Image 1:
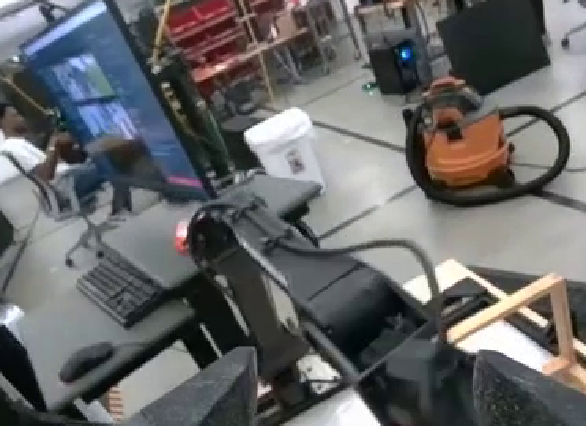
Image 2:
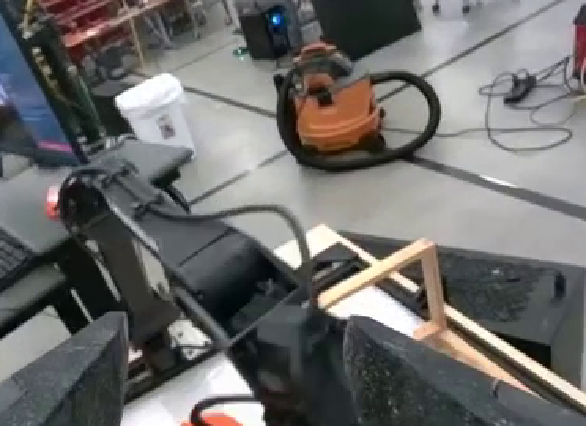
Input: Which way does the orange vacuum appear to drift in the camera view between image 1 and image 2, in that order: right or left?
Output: Left.
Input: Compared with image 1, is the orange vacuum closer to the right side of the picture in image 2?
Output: No.
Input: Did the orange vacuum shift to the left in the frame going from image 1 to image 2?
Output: Yes.
